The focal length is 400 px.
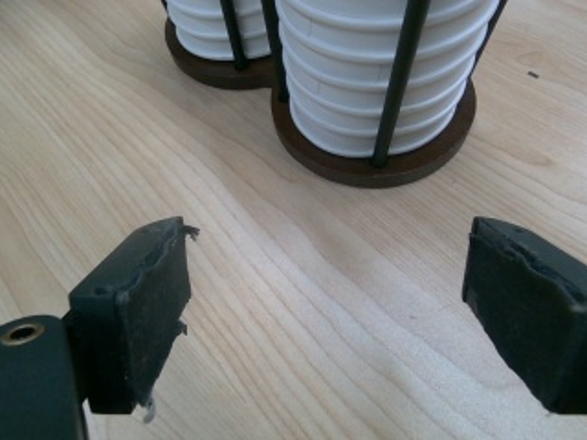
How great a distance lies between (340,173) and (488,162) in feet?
0.249

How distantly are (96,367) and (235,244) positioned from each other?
124 millimetres

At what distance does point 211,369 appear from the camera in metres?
0.165

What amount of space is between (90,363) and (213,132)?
175mm

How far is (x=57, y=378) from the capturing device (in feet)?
0.178

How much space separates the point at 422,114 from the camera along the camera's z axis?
0.170 m

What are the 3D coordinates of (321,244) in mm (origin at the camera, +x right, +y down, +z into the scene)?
(13, 12, 186)

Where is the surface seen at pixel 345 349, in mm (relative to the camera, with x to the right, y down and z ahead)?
(21, 53, 163)

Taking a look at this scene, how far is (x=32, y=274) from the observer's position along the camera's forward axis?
0.195 m

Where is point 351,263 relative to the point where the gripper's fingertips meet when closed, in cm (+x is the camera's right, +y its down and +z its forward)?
(1.7, 1.3, 6.8)

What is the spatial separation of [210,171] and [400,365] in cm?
13.3

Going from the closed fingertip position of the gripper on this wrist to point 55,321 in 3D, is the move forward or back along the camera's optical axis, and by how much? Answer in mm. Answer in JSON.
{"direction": "back", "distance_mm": 47}

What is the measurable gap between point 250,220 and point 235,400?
0.265 ft

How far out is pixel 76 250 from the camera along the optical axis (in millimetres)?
198

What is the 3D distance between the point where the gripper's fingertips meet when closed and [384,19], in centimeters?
7.5

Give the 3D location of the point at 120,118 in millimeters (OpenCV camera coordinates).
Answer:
(-103, -61, 238)

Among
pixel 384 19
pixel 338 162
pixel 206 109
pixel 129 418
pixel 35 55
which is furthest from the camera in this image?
pixel 35 55

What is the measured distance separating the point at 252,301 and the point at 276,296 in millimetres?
11

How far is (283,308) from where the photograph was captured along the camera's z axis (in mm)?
174

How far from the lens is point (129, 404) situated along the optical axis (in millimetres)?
69

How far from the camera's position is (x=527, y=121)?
0.208 metres

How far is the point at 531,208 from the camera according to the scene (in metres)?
0.185

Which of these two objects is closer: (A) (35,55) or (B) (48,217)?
(B) (48,217)

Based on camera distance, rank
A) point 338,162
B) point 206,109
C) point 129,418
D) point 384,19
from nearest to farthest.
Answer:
point 384,19, point 129,418, point 338,162, point 206,109

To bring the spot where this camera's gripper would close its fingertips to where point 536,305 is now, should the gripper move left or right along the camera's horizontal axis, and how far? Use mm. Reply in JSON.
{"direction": "right", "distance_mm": 36}

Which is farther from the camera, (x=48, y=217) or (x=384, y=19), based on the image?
(x=48, y=217)
